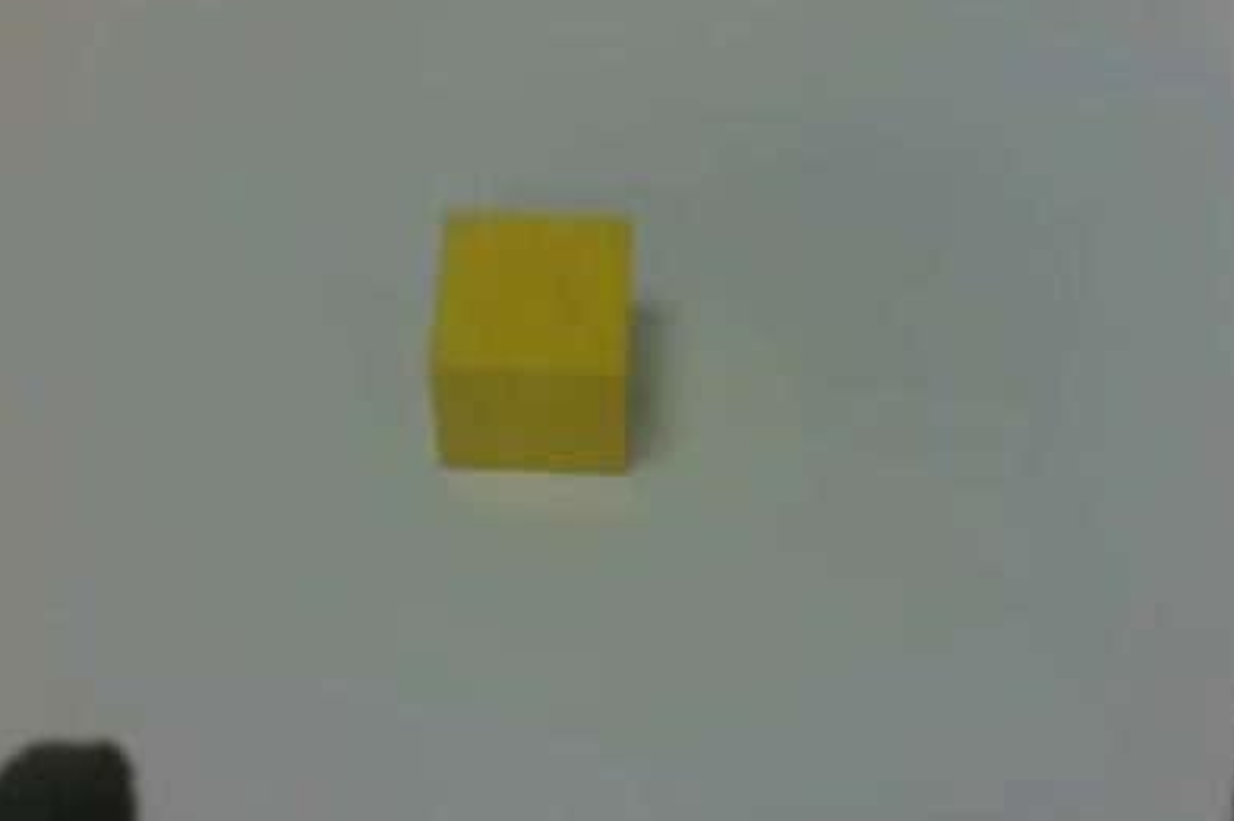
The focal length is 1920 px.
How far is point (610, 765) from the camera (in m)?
0.367
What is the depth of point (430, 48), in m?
0.483
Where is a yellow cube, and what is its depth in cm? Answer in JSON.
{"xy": [531, 285], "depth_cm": 39.0}
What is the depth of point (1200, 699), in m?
0.377
